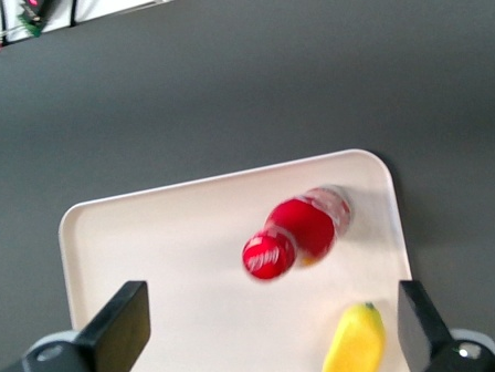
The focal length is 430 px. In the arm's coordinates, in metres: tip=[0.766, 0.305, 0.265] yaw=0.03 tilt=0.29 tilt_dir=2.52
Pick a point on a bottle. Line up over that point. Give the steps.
Bottle: pixel (296, 235)
Where the gripper would land: (352, 209)
Gap right in the image ≈ -0.025 m
Gap up in the image ≈ -0.005 m
Image right, in the arm's axes = (cos(yaw), sin(yaw)) = (cos(0.03), sin(0.03)) = (1.000, 0.030)
Image up, in the arm's axes = (-sin(yaw), cos(yaw)) = (-0.030, 1.000)
Move = gap right · image right + gap up · image up = -0.025 · (1.000, 0.030) + (-0.005) · (-0.030, 1.000) = (-0.025, -0.006) m
Target = tip + move = (0.766, 0.305) + (-0.025, -0.006) = (0.741, 0.299) m
Distance to move = √((-0.025)² + (-0.006)²) = 0.026 m
Lined up before the move (within 0.02 m)? 0.026 ≥ 0.02, so no
